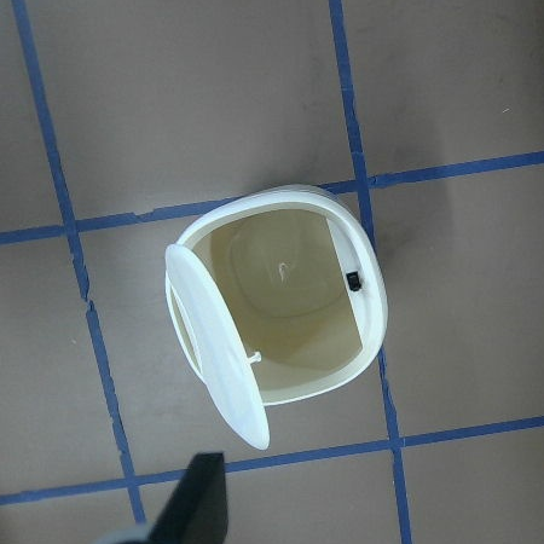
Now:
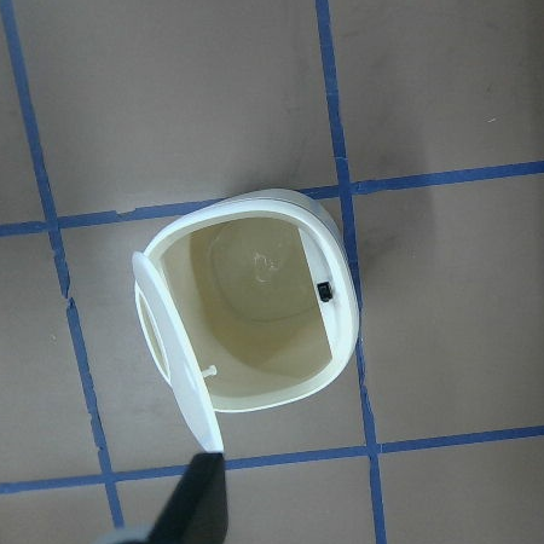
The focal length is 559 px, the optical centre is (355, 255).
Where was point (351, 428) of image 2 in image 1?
[373, 422]
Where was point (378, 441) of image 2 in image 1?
[401, 435]
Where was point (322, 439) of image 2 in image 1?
[345, 435]
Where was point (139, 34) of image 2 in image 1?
[154, 35]
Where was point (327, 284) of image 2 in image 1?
[356, 274]
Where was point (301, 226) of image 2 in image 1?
[329, 216]
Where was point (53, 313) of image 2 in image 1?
[73, 317]
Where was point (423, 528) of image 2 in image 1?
[448, 521]
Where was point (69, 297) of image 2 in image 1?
[89, 301]
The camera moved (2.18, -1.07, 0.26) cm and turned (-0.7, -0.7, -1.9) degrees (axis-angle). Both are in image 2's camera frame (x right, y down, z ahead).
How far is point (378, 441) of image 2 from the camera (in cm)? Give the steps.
In image 1: (401, 435)
Lens distortion: small
With the camera's turn undone = (401, 435) rotated by (0.7, 0.7, 1.9) degrees = (402, 429)
Parallax in x = 402 − 378 = 24 px
Pixels from centre = 402 − 355 = 47 px
Depth = (focal length × move right − pixels from centre × move ahead) / parallax = (559 × 2.18 − 47 × 0.26) / 24 = (1218.62 − 12.22) / 24 = 1206.4 / 24 = 50.3 cm
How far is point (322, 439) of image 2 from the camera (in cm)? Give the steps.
In image 1: (345, 435)
Lens distortion: small
With the camera's turn undone = (345, 435) rotated by (0.7, 0.7, 1.9) degrees = (346, 427)
Parallax in x = 346 − 322 = 24 px
Pixels from centre = 346 − 355 = -9 px
Depth = (focal length × move right − pixels from centre × move ahead) / parallax = (559 × 2.18 − (-9) × 0.26) / 24 = (1218.62 − (-2.34)) / 24 = 1220.96 / 24 = 50.9 cm
